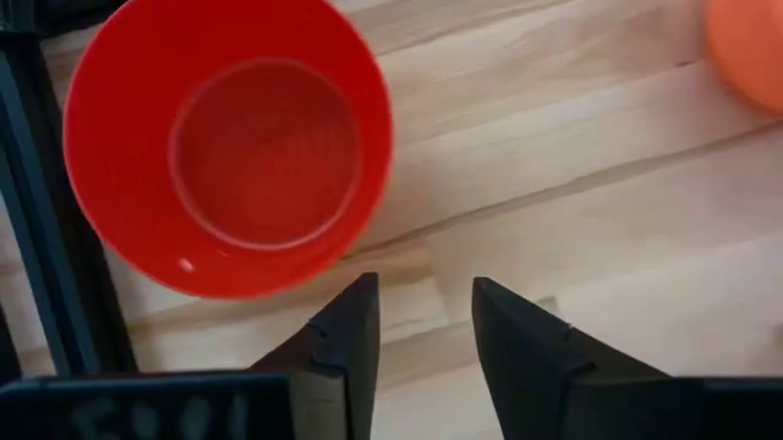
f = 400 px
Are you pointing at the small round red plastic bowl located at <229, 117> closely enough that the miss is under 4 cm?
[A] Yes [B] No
B
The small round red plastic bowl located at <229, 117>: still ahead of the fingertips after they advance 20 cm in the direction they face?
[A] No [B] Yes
A
